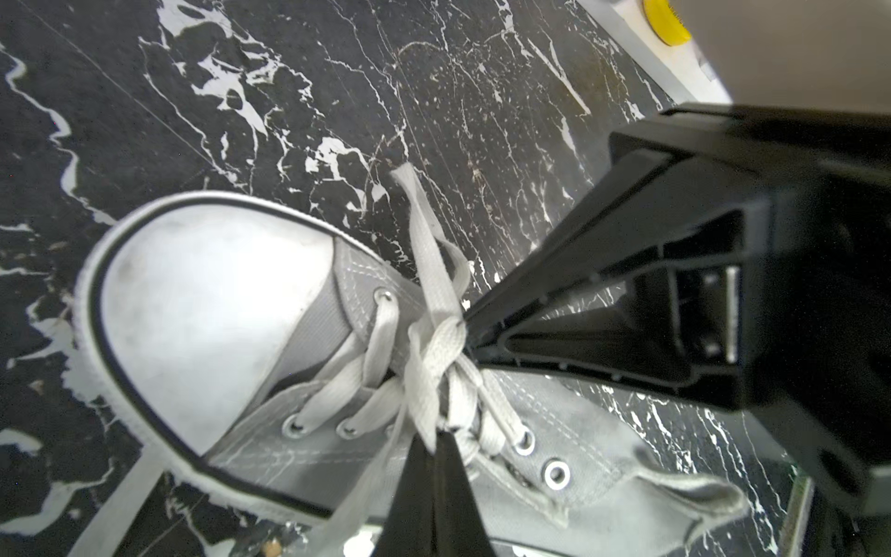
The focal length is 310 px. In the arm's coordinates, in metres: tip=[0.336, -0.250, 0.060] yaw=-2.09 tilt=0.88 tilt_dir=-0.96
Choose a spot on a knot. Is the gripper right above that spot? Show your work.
Knot: pixel (444, 356)
Going straight down, the gripper lands at: (385, 425)
Error right in the picture ~ 0.003 m
Error up in the picture ~ 0.025 m
Picture right, in the arm's axes = (cos(yaw), sin(yaw)) = (cos(-2.09), sin(-2.09)) = (-0.496, -0.868)
Picture up, in the arm's axes = (-sin(yaw), cos(yaw)) = (0.868, -0.496)
Move = error right * picture right + error up * picture up = 0.003 * (-0.496, -0.868) + 0.025 * (0.868, -0.496) = (0.020, -0.015) m
New position = tip + move = (0.336, -0.250) + (0.020, -0.015) = (0.356, -0.265) m
Distance to move = sqrt(0.020**2 + (-0.015)**2) = 0.025 m
Lined up (within 0.02 m)? 0.025 >= 0.02, so no
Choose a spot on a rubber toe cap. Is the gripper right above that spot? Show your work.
Rubber toe cap: pixel (206, 309)
Going straight down, the gripper lands at: (385, 425)
Error right in the picture ~ -0.069 m
Error up in the picture ~ 0.039 m
Picture right, in the arm's axes = (cos(yaw), sin(yaw)) = (cos(-2.09), sin(-2.09)) = (-0.496, -0.868)
Picture up, in the arm's axes = (-sin(yaw), cos(yaw)) = (0.868, -0.496)
Move = error right * picture right + error up * picture up = -0.069 * (-0.496, -0.868) + 0.039 * (0.868, -0.496) = (0.068, 0.041) m
New position = tip + move = (0.336, -0.250) + (0.068, 0.041) = (0.404, -0.209) m
Distance to move = sqrt(0.068**2 + 0.041**2) = 0.079 m
Lined up (within 0.02 m)? 0.079 >= 0.02, so no
